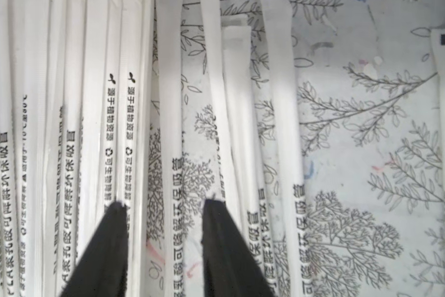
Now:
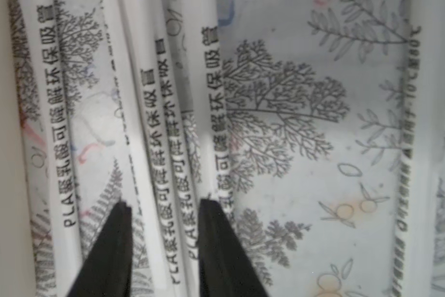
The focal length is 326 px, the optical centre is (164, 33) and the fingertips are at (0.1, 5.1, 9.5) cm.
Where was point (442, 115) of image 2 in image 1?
out of view
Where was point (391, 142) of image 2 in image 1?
[438, 278]
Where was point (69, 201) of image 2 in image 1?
out of view
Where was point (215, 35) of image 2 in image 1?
[303, 190]
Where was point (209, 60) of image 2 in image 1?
[298, 208]
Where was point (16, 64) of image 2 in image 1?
[147, 195]
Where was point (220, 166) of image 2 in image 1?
[306, 290]
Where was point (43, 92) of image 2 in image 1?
[169, 221]
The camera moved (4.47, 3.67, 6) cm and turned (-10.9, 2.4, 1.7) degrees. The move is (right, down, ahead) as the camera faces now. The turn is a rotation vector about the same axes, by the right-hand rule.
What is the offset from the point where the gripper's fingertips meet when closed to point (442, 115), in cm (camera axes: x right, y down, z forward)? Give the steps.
In image 1: out of view, so can't triangulate
Depth: about 11.3 cm
Right of the camera: about 9.7 cm
Down from the camera: about 2.7 cm
Offset = (right, down, depth) - fingertips = (9.7, 2.7, 11.3) - (0.1, 5.1, 9.5) = (9.6, -2.4, 1.8) cm
Between the fingers? no
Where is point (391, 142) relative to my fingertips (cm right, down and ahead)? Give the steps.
In image 1: (438, 278)
Lens distortion: small, but non-square pixels can throw off triangulation
Depth: about 12.0 cm
Right of the camera: about 8.4 cm
Down from the camera: about 3.7 cm
Offset = (right, down, depth) - fingertips = (8.4, 3.7, 12.0) - (0.1, 5.1, 9.5) = (8.3, -1.4, 2.5) cm
Between the fingers? no
